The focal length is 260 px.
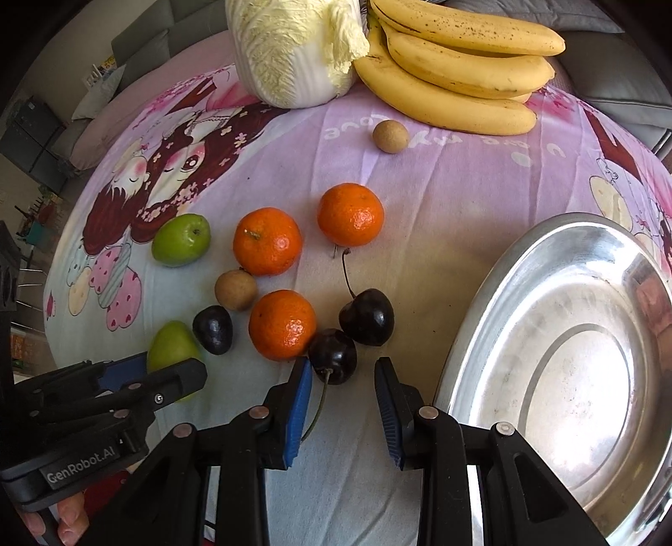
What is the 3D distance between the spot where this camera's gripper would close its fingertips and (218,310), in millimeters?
77

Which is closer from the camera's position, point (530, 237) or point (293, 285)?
point (530, 237)

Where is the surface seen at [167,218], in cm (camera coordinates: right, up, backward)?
(-15.8, 7.1, -18.9)

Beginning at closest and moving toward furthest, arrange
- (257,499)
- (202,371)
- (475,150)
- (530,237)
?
(257,499), (530,237), (202,371), (475,150)

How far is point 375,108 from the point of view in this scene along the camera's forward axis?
0.174m

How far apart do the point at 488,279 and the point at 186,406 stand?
0.189 meters

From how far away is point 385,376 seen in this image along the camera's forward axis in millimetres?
96

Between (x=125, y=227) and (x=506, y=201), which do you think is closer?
(x=506, y=201)

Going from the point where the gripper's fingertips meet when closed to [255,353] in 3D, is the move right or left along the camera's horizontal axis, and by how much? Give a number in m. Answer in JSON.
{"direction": "left", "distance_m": 0.050}

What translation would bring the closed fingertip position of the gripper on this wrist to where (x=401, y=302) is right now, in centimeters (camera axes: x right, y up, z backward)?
(3.1, 3.3, -0.5)

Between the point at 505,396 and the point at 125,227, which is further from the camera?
the point at 125,227

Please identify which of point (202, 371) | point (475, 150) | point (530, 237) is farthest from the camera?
point (475, 150)

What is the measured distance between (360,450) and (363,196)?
0.433 ft

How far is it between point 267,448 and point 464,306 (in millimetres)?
113

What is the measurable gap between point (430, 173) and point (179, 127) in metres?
0.303

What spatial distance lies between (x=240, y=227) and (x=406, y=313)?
101mm

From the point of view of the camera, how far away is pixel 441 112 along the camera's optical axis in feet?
0.494

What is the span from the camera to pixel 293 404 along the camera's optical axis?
0.083 metres

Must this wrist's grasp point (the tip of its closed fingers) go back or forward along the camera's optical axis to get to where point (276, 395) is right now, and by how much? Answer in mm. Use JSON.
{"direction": "back", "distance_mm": 39}

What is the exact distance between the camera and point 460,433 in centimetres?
6.4

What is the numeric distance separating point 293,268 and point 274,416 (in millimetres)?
94

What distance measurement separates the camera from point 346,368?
117mm

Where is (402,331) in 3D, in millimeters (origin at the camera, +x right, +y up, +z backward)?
(32, -18, -129)

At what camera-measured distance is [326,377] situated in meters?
0.116

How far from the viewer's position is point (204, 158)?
20.2cm

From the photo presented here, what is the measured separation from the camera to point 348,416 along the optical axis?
0.399ft

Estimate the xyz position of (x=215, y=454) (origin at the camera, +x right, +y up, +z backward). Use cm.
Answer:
(-3.9, -4.9, -6.2)
